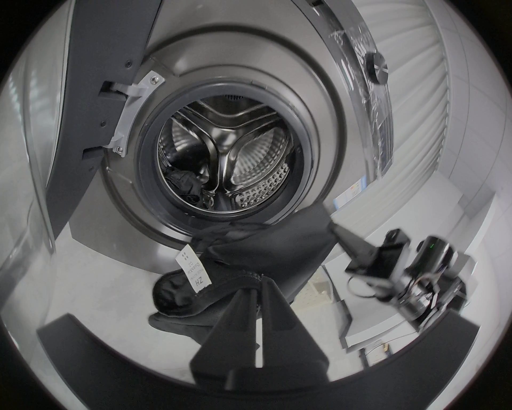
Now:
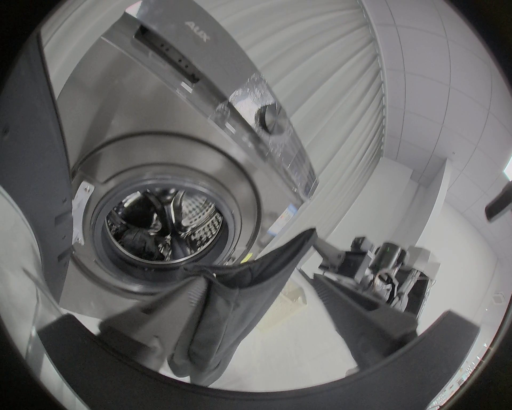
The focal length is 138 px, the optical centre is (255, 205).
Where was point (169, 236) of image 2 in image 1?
[213, 191]
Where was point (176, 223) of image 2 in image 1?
[225, 179]
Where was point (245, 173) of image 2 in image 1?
[340, 115]
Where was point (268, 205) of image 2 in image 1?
[346, 166]
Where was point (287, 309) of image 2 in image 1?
[312, 299]
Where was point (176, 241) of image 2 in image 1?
[221, 197]
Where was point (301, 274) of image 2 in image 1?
[325, 270]
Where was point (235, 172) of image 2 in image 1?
[331, 110]
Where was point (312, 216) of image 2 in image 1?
[357, 211]
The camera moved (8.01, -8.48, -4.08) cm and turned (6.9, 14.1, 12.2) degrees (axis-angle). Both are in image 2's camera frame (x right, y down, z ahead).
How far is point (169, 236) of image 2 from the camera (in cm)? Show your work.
Match in image 1: (213, 191)
Lens distortion: too large to triangulate
Depth by eye ~ 57.2 cm
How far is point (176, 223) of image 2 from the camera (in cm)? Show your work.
Match in image 1: (225, 179)
Lens distortion: too large to triangulate
Depth by eye ~ 55.9 cm
